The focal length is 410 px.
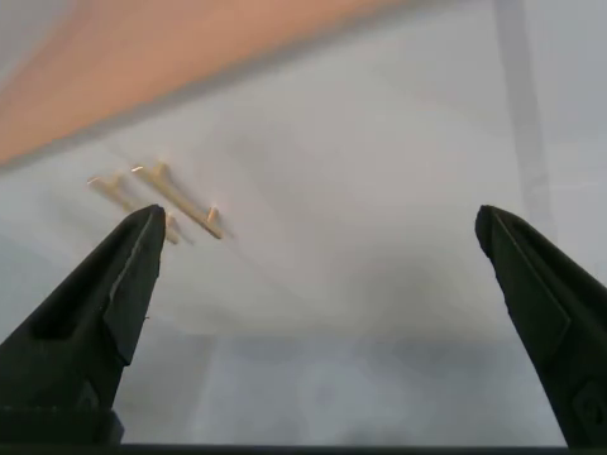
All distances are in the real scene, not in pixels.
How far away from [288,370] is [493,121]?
840 mm

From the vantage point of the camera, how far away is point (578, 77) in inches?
11.54

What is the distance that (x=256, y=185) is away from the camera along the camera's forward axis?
44.5 cm

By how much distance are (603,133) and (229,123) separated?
1.006 ft

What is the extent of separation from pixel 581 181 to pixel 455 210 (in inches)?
4.39

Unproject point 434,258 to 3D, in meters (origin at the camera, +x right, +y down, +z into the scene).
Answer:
(0.164, 0.039, 0.525)

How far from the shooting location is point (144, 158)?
1.409 feet

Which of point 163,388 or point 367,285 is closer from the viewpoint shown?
point 367,285

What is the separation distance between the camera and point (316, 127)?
1.190ft

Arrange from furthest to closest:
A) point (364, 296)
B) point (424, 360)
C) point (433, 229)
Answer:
point (424, 360), point (364, 296), point (433, 229)

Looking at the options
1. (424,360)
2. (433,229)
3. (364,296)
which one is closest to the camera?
(433,229)

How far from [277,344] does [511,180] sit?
82.3 centimetres

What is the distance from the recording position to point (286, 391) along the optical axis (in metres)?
0.997

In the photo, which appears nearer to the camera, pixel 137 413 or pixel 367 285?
pixel 367 285

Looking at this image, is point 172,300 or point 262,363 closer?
point 172,300

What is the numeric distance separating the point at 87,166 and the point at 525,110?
1.420ft

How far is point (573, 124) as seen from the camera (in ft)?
1.071

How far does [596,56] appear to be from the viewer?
27.8 cm

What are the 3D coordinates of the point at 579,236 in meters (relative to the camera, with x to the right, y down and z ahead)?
(0.292, 0.010, 0.442)

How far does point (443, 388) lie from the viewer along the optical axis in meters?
0.830

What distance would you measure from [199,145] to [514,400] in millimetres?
720

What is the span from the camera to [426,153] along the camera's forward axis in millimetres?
374

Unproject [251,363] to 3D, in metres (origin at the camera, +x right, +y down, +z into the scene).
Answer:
(-0.139, 0.360, 1.092)
